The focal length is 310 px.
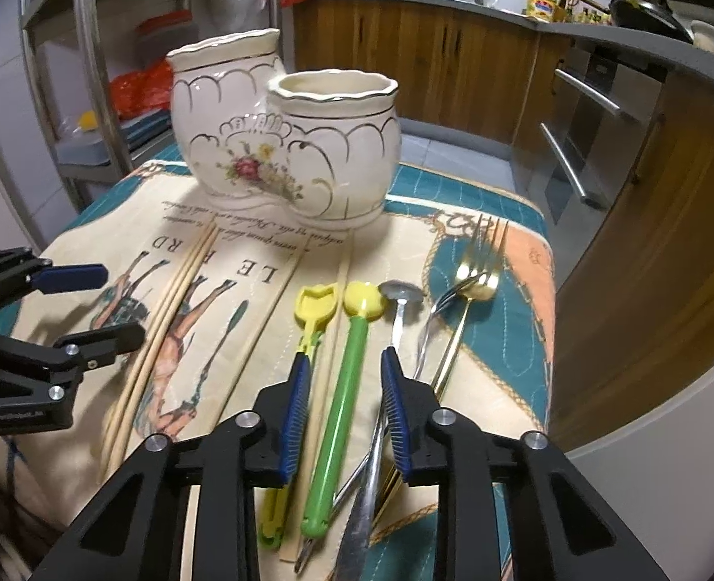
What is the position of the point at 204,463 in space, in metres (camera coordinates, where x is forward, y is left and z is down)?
(0.059, 0.036, 0.041)

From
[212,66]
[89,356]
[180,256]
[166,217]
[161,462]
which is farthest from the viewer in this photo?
[166,217]

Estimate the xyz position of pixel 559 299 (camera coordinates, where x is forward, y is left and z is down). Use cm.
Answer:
(62.1, -48.0, 2.2)

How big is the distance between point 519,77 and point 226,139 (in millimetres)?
1515

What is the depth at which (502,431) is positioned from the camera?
12.9 centimetres

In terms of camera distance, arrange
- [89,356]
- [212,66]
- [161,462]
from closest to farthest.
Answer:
[161,462]
[89,356]
[212,66]

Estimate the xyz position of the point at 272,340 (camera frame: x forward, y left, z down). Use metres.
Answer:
(0.159, 0.045, 0.027)

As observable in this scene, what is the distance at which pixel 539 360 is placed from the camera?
153 millimetres

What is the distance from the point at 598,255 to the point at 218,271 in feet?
2.098

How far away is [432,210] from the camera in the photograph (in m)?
0.234

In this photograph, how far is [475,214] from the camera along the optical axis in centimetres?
23.2

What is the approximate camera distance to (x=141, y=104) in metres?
0.408

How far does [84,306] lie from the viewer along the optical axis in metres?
0.159

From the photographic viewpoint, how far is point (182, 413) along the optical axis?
128 millimetres

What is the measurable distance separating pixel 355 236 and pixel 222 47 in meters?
0.156

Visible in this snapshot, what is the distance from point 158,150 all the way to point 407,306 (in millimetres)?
545

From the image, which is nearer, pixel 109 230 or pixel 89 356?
pixel 89 356

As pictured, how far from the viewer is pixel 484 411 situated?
0.136 m

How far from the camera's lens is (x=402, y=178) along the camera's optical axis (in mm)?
258

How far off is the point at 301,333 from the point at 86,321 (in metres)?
0.157

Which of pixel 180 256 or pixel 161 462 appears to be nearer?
pixel 161 462

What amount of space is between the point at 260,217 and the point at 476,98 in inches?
58.24
